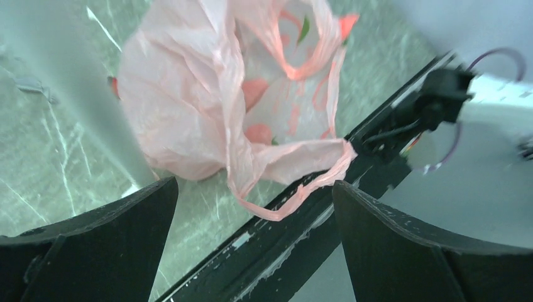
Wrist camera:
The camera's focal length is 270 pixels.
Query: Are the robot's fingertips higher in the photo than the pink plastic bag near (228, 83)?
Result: No.
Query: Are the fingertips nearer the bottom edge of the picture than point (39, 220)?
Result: No.
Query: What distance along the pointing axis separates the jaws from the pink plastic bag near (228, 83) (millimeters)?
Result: 134 millimeters.
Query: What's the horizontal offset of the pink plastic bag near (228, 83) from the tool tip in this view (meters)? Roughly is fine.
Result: Left by 0.03 meters.
